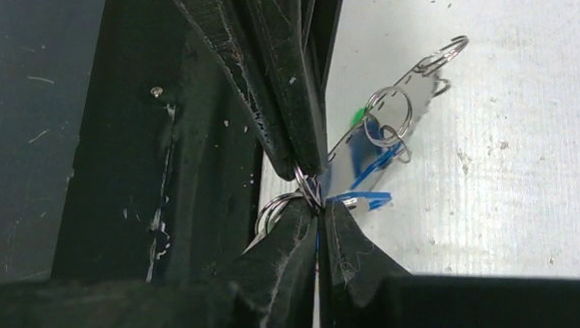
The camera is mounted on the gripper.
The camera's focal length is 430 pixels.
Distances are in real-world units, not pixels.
From pixel (498, 252) to pixel (287, 47) it is 195 mm.
In terms of distance to the camera, between pixel (287, 47) and pixel (498, 252) the larger belongs to pixel (498, 252).
Relative to the camera, pixel (63, 103) sits at a depth of 330 mm.
From the lens, pixel (154, 168) is about 300 mm away.
